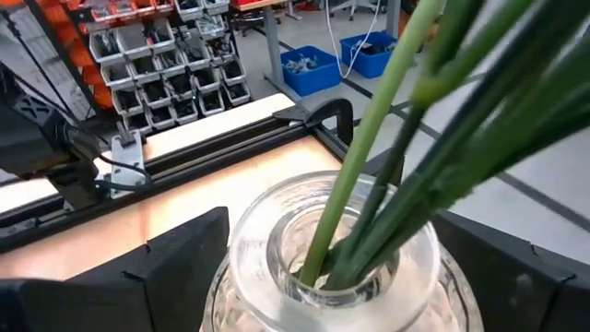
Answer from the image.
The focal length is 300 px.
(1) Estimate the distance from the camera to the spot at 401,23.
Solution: 2.808 m
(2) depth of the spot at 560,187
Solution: 1.442 m
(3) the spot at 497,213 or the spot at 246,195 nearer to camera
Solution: the spot at 246,195
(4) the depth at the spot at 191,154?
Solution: 0.503 m
